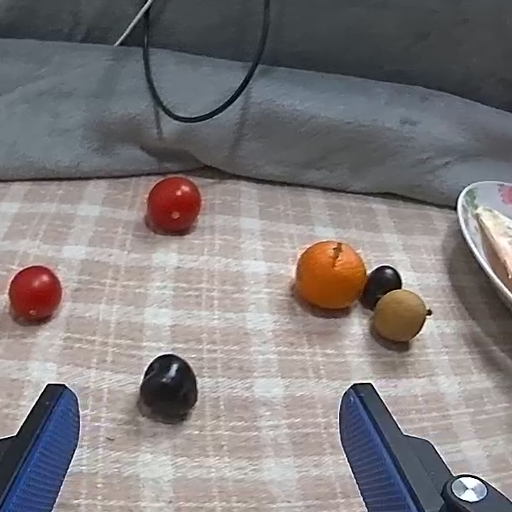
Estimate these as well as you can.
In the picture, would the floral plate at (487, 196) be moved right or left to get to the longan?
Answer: Left.
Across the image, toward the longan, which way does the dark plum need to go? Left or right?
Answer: Right.
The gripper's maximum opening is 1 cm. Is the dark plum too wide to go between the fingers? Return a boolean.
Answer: True
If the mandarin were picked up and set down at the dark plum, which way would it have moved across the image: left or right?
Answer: Left.
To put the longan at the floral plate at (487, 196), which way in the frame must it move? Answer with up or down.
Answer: Up.
